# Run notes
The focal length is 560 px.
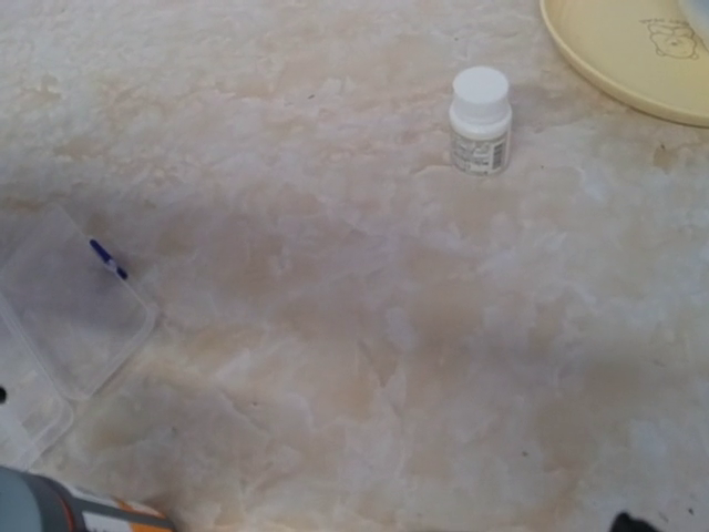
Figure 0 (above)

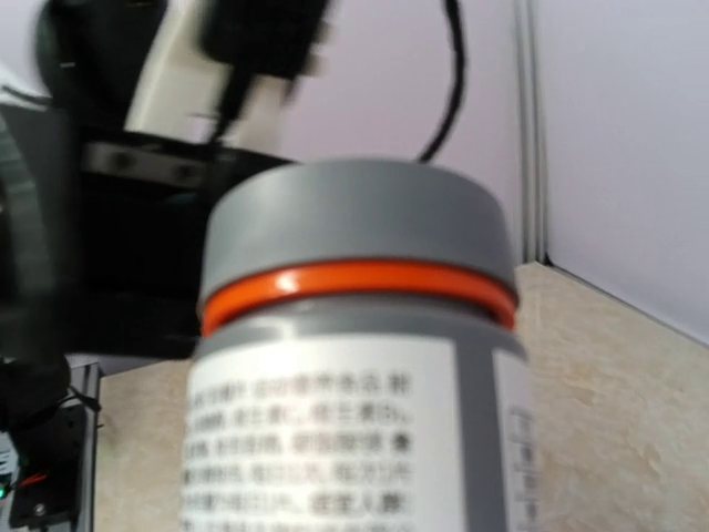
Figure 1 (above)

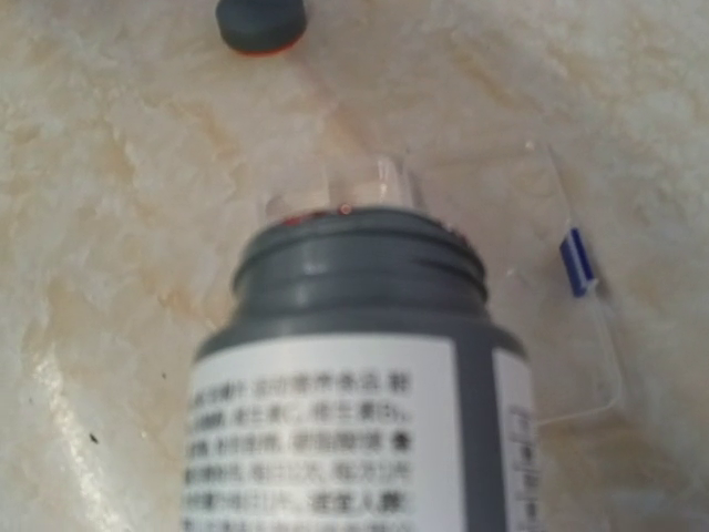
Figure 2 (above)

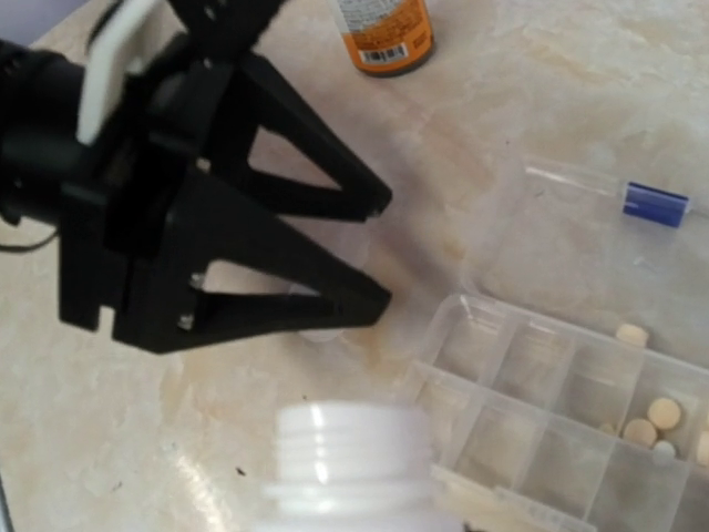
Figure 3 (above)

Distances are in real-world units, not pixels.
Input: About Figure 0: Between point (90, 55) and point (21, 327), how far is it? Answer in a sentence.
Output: My estimate is 10.3 inches.
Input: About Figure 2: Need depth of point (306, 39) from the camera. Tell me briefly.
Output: Approximately 12.4 inches.
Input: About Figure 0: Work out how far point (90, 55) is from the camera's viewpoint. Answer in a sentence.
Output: It's 17.9 inches away.
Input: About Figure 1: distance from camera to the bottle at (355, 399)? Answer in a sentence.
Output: I'd estimate 2.3 inches.
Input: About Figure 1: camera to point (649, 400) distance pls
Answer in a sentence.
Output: It's 21.6 inches away.
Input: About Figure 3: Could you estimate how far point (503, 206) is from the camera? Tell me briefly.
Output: 9.9 inches, roughly.
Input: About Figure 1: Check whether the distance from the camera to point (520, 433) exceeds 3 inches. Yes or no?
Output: No
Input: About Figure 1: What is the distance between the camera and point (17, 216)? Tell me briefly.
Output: About 3.9 inches.
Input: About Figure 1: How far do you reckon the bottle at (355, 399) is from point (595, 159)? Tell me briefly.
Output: Roughly 33.1 inches.
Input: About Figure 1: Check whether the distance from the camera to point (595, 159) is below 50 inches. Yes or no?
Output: Yes
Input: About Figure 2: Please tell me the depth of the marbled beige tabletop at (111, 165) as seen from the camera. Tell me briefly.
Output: Around 11.1 inches.
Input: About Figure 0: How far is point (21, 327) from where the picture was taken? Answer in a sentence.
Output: It's roughly 12.6 inches from the lens.
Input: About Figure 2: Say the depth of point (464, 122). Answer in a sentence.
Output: The camera is 11.1 inches from point (464, 122).
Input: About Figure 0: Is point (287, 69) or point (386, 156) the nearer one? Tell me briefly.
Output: Should be point (386, 156).
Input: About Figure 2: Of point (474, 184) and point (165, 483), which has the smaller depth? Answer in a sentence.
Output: Point (165, 483) is closest.
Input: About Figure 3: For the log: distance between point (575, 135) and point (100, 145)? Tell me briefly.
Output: Straight line: 8.5 inches.
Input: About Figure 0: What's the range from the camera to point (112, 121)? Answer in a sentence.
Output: Point (112, 121) sits about 15.8 inches away.
